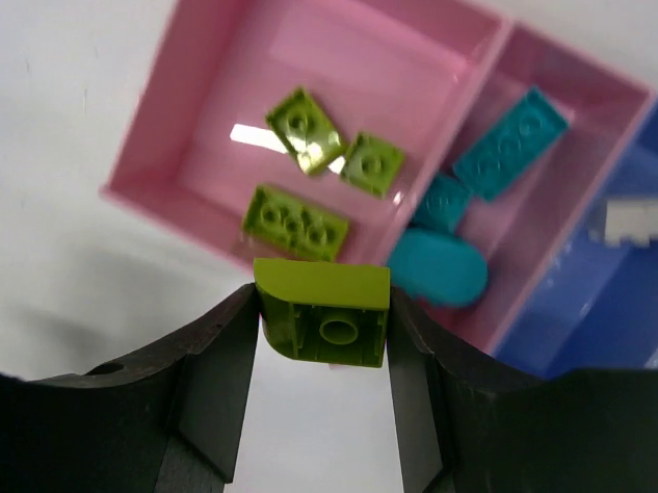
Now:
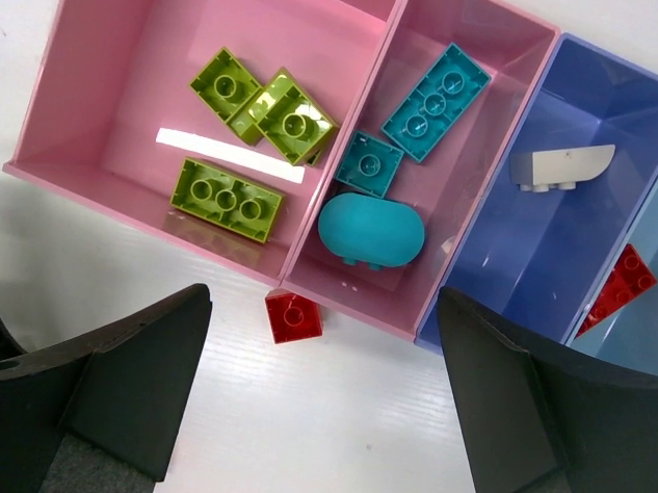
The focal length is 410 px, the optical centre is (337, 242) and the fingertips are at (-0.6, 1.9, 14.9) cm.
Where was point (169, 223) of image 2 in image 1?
[238, 248]
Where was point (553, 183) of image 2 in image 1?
[626, 234]
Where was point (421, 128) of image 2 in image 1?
[493, 169]
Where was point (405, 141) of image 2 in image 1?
[476, 181]
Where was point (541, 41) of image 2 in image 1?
[632, 96]
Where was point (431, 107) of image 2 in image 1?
[506, 149]
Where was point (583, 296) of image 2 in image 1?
[651, 354]
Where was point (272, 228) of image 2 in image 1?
[337, 255]
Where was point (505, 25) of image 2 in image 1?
[595, 77]
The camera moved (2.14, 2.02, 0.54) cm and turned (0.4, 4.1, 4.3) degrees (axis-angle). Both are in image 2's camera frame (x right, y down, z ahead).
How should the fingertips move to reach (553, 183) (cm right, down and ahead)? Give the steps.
In image 1: (626, 234)
Lens distortion: small
With the camera's turn undone = (626, 234) rotated by (-0.4, -4.1, -4.3) degrees = (583, 218)
Disparity in y = 218 − 183 = 35 px
Pixels from centre = 218 − 242 = -24 px
Depth = (focal length × move down − pixels from centre × move ahead) / disparity = (410 × 2.02 − (-24) × 0.54) / 35 = (828.2 − (-12.96)) / 35 = 841.16 / 35 = 24.0 cm
Right of the camera ≈ 12.8 cm
Down from the camera ≈ -3.5 cm
From the fingertips = (right, down, depth) − fingertips = (12.8, -3.5, 24.0) − (-0.6, 1.9, 14.9) = (13.4, -5.4, 9.1) cm
Would closing now pinch that exact spot? no
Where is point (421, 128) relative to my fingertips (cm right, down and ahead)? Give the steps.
In image 1: (493, 169)
Lens distortion: small
With the camera's turn undone = (493, 169) rotated by (-0.4, -4.1, -4.3) degrees = (455, 164)
Disparity in y = 164 − 128 = 36 px
Pixels from centre = 164 − 242 = -78 px
Depth = (focal length × move down − pixels from centre × move ahead) / disparity = (410 × 2.02 − (-78) × 0.54) / 36 = (828.2 − (-42.12)) / 36 = 870.32 / 36 = 24.2 cm
Right of the camera = (x − centre x) × depth / focal length = (421 − 337) × 24.2 / 410 = 5.0 cm
Down from the camera = (y − centre y) × depth / focal length = (128 − 242) × 24.2 / 410 = -6.7 cm
From the fingertips = (right, down, depth) − fingertips = (5.0, -6.7, 24.2) − (-0.6, 1.9, 14.9) = (5.6, -8.6, 9.3) cm
Would closing now pinch that exact spot? no
